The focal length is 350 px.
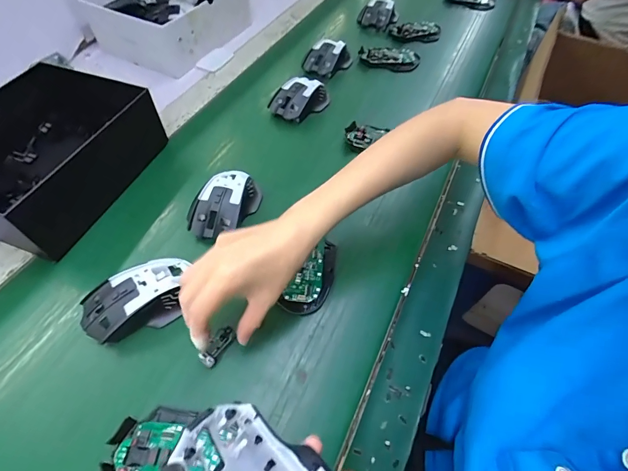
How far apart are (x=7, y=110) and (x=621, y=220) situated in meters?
0.701

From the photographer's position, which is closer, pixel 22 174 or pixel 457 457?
pixel 457 457

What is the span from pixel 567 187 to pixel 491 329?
3.393 ft

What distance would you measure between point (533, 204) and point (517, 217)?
24 mm

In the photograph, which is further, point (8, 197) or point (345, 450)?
point (8, 197)

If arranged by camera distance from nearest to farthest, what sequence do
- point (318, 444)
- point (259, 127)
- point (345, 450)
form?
point (318, 444) → point (345, 450) → point (259, 127)

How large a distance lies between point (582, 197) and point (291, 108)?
406 millimetres

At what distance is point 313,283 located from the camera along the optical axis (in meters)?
0.391

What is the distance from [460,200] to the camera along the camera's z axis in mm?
472

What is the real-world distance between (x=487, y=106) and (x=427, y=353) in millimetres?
256

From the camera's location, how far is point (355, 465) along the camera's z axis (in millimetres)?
303

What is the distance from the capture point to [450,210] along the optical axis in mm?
468

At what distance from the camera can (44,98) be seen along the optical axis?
509mm

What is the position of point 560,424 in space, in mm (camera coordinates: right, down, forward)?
(160, 122, 228)

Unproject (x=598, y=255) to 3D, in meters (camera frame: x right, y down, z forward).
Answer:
(0.195, 0.014, 0.241)

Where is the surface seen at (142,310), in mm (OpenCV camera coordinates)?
(-169, 74, 347)

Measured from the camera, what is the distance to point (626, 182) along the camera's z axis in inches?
9.00

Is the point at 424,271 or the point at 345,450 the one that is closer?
the point at 345,450

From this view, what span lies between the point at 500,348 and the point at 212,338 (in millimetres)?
268

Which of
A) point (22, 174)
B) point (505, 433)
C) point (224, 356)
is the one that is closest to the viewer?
point (505, 433)

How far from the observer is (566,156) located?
0.865 ft

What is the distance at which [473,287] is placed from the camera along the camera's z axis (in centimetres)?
84.2

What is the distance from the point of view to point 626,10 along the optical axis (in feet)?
2.858
